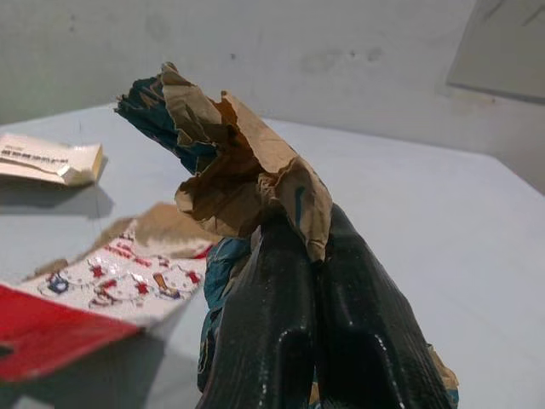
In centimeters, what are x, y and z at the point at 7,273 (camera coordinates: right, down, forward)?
(-15.9, 4.4, 20.6)

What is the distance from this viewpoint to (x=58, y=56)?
0.825 m

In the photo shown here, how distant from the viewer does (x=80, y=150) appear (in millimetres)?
386

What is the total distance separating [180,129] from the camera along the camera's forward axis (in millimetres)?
83

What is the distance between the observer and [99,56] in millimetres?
816

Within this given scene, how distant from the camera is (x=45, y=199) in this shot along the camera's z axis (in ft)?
0.972

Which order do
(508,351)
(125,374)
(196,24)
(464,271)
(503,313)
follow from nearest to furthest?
(125,374), (508,351), (503,313), (464,271), (196,24)

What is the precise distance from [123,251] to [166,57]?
69.8 cm

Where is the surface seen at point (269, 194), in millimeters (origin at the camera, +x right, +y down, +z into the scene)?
(-1, -1, 84)

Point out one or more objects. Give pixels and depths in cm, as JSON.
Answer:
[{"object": "crumpled brown-and-blue paper wrapper", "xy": [225, 162], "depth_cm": 9.0}]

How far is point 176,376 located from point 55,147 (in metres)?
0.323

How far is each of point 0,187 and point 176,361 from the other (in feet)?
0.841

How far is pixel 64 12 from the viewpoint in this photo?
2.634ft

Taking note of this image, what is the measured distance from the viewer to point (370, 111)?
804mm

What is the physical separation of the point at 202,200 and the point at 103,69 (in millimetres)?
880

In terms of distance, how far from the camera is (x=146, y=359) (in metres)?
0.167

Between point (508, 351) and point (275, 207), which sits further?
point (508, 351)

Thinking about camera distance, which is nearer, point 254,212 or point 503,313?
point 254,212
